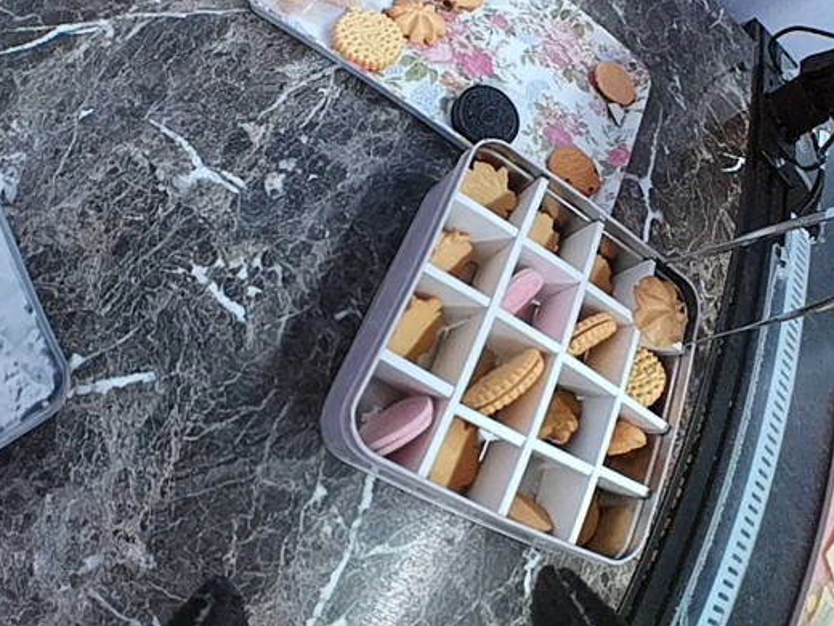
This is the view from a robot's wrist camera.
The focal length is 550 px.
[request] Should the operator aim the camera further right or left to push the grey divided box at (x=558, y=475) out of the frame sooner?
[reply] left
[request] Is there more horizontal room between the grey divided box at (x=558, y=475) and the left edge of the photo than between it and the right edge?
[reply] yes
